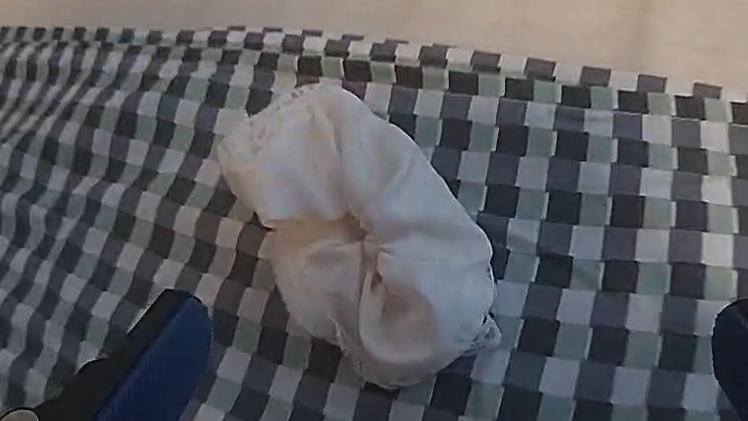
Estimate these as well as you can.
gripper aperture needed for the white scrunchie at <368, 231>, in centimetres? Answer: 5
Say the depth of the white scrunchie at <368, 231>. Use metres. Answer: 0.15
